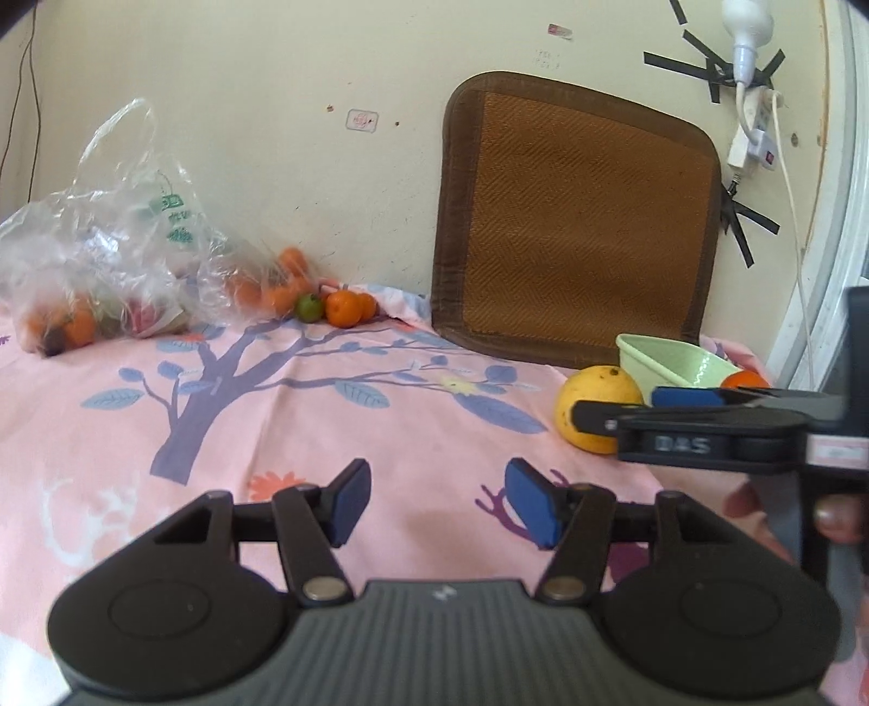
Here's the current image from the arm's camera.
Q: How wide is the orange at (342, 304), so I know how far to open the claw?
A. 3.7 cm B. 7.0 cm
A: A
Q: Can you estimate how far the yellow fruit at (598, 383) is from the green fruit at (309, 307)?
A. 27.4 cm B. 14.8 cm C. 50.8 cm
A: A
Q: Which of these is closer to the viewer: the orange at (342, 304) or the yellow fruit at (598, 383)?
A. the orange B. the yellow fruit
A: B
